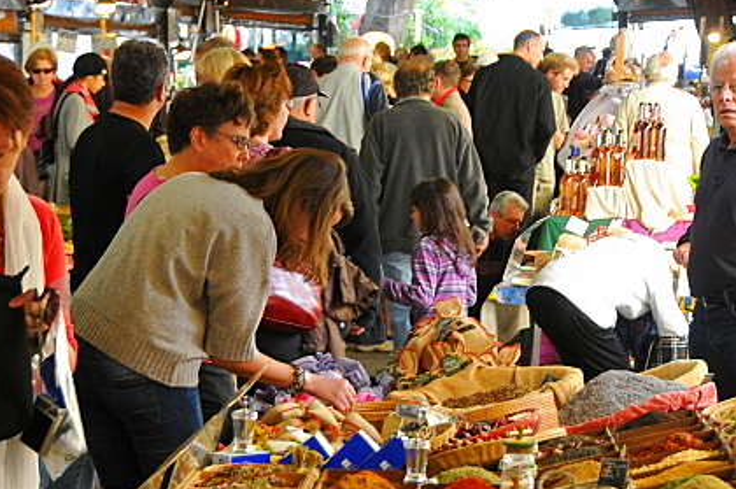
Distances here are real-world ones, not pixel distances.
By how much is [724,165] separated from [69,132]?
3.93 meters

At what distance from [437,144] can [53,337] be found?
508cm

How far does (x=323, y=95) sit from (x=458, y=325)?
2.86 m

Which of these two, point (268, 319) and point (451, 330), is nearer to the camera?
point (268, 319)

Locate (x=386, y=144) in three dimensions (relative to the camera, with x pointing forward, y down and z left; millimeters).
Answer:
(8366, -515, -97)

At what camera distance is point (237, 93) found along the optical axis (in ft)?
14.1

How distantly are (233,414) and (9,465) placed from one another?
1233 millimetres

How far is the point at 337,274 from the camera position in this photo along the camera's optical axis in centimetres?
623

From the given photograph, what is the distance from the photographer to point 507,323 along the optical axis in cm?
737

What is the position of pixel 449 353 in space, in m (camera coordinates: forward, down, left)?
(6.59, 0.44, -0.33)

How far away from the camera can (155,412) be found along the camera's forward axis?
405cm

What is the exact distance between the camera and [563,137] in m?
11.0

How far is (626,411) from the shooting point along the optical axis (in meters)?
4.72

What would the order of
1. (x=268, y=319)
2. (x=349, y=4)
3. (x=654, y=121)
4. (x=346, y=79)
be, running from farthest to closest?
1. (x=349, y=4)
2. (x=346, y=79)
3. (x=654, y=121)
4. (x=268, y=319)

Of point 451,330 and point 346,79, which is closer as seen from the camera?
point 451,330

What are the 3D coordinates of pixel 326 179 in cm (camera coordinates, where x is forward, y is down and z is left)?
(414, -16, 10)

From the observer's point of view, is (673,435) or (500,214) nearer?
(673,435)

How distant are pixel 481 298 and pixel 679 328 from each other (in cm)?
234

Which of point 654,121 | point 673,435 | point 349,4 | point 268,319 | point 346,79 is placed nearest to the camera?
point 673,435

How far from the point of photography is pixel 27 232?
129 inches

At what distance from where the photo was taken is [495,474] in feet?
13.2

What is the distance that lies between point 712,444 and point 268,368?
1158mm

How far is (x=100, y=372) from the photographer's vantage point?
13.2 feet
